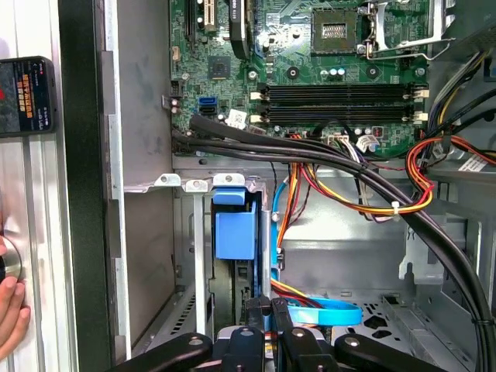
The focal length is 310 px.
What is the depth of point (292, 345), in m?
0.10
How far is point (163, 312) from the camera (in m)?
0.27
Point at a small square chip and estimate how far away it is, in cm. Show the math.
Position in the image: (219, 65)
Edges: (219, 56), (219, 79)
Span in the image = 79 − 56 = 23 px
True span ≈ 2.2 cm
Depth = focal length × true span / span in the image = 310 × 2.2 / 23 = 29.7 cm
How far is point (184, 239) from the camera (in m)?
0.33
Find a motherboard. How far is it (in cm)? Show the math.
Position in the image: (271, 67)
Edges: (171, 76), (426, 78)
Span in the image = √((426 − 171)² + (78 − 76)²) = 255 px
True span ≈ 24.4 cm
Depth = focal length × true span / span in the image = 310 × 24.4 / 255 = 29.7 cm
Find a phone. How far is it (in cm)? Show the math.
Position in the image: (28, 100)
Edges: (28, 57), (28, 135)
Span in the image = 135 − 57 = 78 px
True span ≈ 8.0 cm
Depth = focal length × true span / span in the image = 310 × 8.0 / 78 = 31.8 cm
